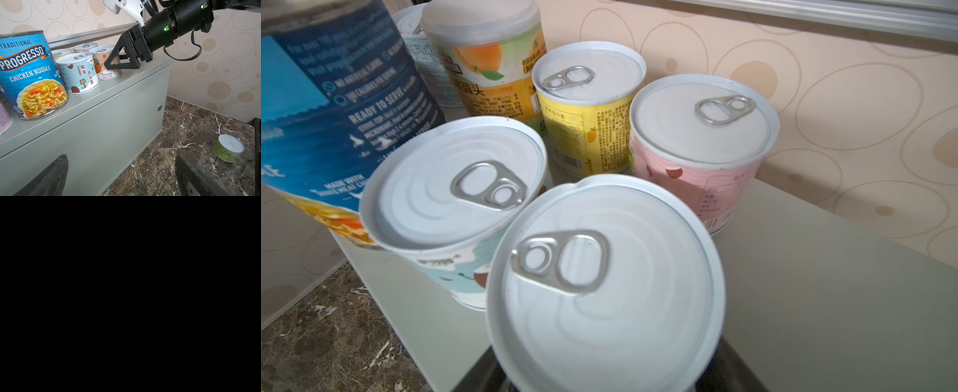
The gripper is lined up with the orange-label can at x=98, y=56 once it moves 5 centimeters left and 6 centimeters up.
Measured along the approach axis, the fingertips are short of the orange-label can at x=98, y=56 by 20 centimeters.
